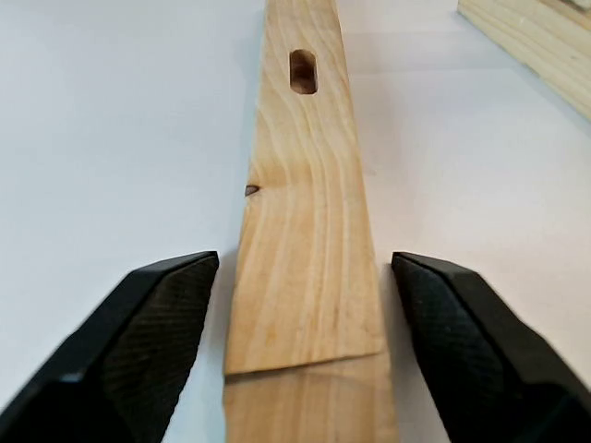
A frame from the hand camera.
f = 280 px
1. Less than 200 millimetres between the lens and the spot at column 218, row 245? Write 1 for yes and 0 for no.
1
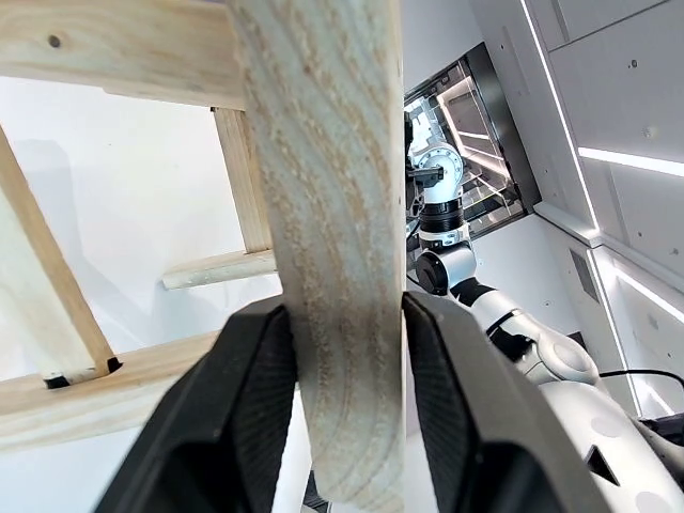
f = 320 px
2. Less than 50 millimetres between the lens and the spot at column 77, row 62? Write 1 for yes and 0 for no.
0
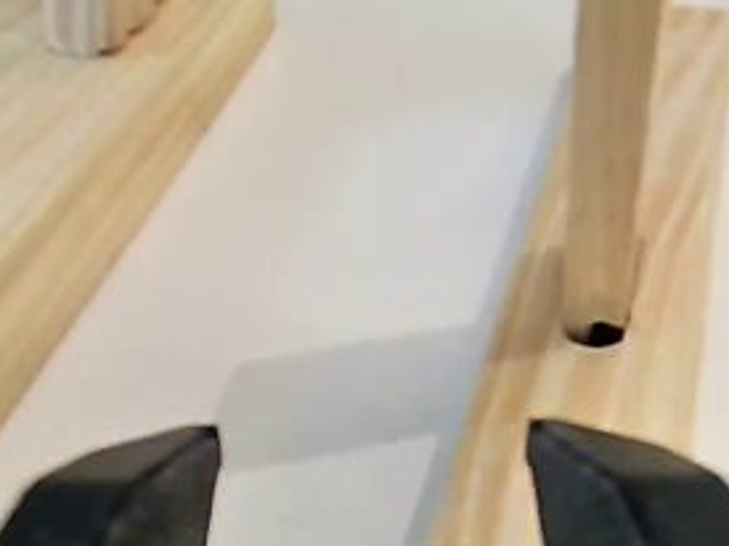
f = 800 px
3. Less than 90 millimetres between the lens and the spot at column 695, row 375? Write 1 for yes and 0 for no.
0
